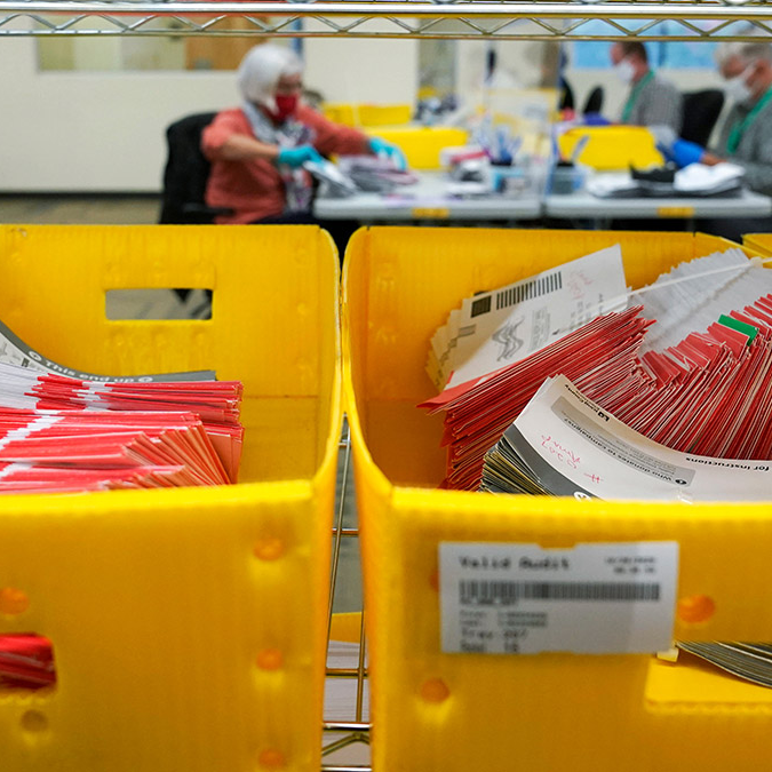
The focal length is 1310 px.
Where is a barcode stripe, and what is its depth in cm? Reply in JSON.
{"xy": [552, 590], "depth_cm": 54.5}
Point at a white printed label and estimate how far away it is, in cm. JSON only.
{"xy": [557, 597], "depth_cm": 54.5}
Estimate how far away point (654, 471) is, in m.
0.677
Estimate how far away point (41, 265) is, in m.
0.861
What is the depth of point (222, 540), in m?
0.547
